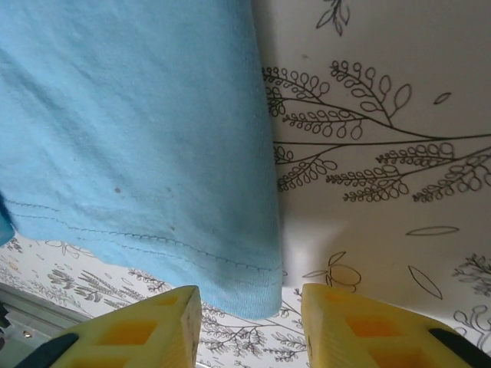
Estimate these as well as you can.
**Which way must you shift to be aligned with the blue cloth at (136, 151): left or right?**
Left, no doubt.

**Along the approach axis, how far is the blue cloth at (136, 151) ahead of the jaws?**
It's 1.9 centimetres.

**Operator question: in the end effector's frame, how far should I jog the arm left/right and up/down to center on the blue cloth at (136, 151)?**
You'd move 3.5 centimetres to the left and 4.2 centimetres up.

